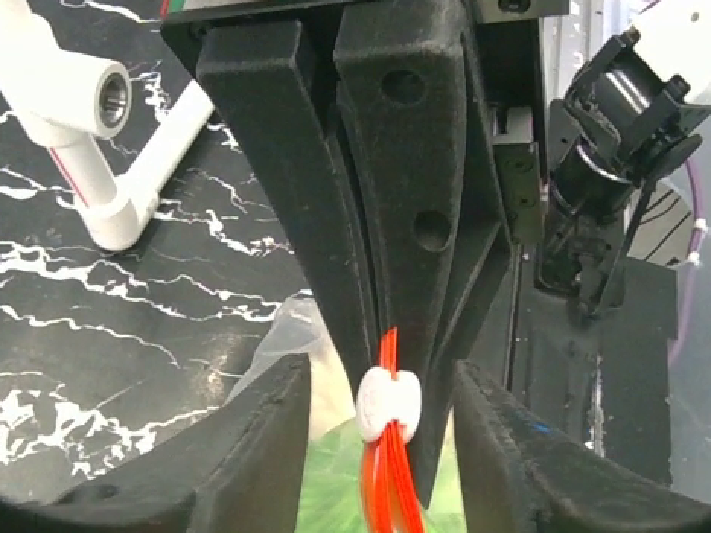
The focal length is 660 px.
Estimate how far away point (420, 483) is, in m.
0.17
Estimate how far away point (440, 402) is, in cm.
17.1
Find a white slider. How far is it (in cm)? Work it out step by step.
Pixel: (388, 398)
Edges: (357, 405), (420, 405)
Span in pixels = 420 − 357 = 63 px
Physical span ≈ 1.5 cm
Depth = focal length × physical span / span in pixels = 660 × 1.5 / 63 = 15.7 cm
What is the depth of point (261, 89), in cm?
12.3
